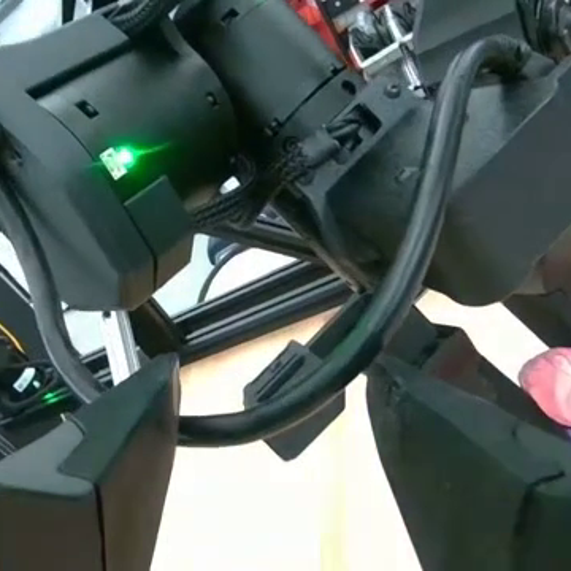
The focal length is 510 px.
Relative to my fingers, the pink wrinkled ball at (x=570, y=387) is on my right.
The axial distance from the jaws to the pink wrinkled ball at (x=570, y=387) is 57 millimeters.
